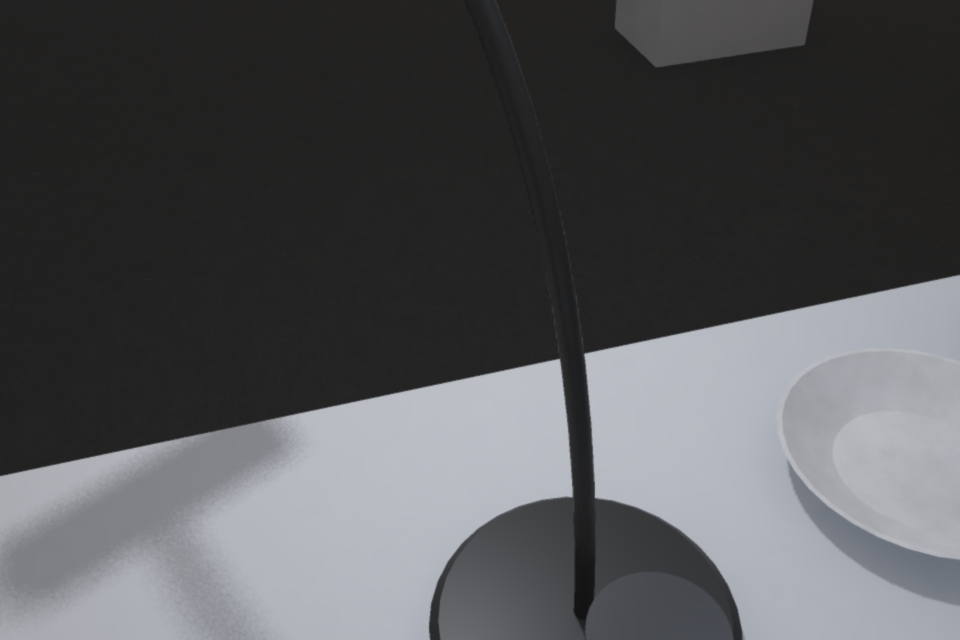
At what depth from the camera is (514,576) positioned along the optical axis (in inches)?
17.55

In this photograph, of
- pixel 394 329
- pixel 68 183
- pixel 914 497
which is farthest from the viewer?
pixel 68 183

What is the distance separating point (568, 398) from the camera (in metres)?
0.346

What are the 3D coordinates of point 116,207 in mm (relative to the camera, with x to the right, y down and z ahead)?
(-830, -257, 2048)

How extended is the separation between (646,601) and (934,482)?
38.0 centimetres

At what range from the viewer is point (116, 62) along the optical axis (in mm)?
2701

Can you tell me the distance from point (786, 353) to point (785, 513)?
136 millimetres

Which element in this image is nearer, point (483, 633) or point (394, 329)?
point (483, 633)

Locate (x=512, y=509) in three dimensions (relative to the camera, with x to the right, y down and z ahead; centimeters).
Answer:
(1.7, 10.2, 48.3)

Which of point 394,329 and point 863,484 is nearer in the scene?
point 863,484

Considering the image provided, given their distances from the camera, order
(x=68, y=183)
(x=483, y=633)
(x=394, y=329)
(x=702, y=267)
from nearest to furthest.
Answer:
(x=483, y=633), (x=394, y=329), (x=702, y=267), (x=68, y=183)

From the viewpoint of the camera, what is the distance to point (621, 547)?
0.457 metres

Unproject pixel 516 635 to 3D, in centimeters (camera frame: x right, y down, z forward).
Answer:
(1.7, 14.8, 42.0)

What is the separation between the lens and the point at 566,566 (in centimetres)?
44.9

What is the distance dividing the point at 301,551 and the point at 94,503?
13.0 cm

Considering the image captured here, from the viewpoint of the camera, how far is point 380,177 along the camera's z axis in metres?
2.110

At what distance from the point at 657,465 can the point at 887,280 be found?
4.590 ft

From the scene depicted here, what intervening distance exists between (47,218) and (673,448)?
1871 mm

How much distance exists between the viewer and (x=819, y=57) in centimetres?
254.4

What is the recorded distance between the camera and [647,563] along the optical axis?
0.449 meters

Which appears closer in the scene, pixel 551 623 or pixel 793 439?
pixel 551 623

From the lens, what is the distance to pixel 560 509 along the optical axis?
477 millimetres

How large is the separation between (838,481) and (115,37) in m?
2.898
